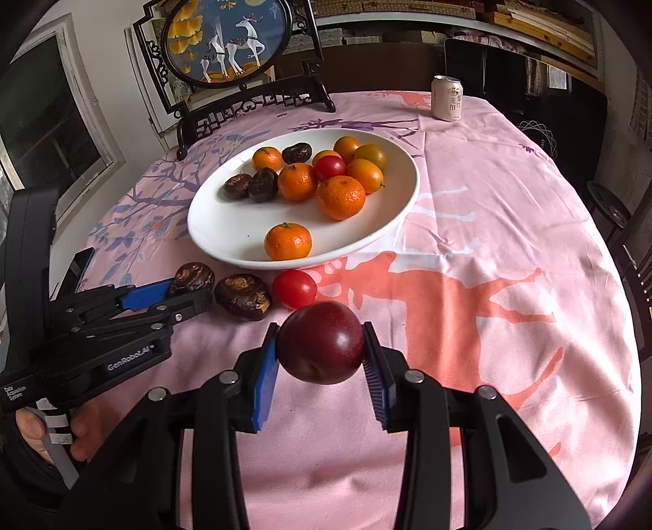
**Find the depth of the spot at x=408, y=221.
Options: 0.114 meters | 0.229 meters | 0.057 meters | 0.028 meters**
0.229 meters

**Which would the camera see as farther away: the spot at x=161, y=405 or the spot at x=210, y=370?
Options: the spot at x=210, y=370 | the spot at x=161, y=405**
the spot at x=210, y=370

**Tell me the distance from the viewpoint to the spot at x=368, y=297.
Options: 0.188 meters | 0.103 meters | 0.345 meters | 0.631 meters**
0.188 meters

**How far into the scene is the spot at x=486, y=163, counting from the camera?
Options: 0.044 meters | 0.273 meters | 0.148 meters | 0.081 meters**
0.273 meters

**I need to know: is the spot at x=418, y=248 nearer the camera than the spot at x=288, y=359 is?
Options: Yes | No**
No

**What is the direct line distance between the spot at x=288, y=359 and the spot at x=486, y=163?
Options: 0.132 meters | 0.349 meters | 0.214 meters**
0.349 meters

